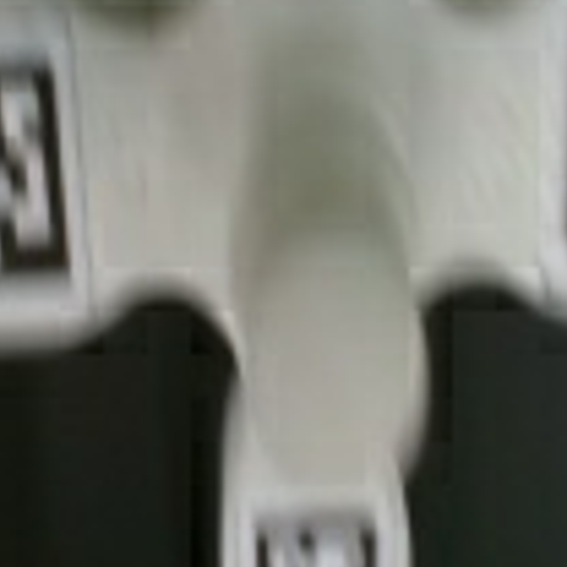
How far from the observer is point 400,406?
0.099 metres

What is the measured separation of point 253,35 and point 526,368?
61 mm

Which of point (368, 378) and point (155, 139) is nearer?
point (368, 378)

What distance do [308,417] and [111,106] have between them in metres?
0.039

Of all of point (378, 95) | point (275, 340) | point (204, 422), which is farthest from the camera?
point (204, 422)

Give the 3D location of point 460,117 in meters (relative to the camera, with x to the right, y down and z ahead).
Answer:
(0.025, -0.013, 0.120)

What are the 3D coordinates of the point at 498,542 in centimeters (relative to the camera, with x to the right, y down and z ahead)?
(3.8, 2.6, 15.9)

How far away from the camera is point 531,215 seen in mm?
125

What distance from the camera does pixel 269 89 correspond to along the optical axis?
117 mm

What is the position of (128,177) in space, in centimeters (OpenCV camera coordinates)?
(-2.2, -0.8, 12.0)

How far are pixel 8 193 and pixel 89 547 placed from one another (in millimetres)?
48

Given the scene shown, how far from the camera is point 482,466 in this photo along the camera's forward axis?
153mm

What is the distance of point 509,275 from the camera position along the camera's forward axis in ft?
0.420

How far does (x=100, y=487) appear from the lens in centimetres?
15.1

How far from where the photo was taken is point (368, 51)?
11.6 cm

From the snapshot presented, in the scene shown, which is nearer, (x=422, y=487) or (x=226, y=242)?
(x=226, y=242)

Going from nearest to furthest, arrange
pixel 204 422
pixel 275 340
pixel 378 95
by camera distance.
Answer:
pixel 275 340, pixel 378 95, pixel 204 422

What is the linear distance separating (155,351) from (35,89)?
1.44 inches

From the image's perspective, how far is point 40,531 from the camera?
0.153 meters

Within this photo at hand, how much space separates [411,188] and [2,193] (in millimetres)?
58

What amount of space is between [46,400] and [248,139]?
0.049 meters

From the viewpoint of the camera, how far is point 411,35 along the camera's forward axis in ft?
0.381

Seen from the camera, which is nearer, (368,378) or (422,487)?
(368,378)
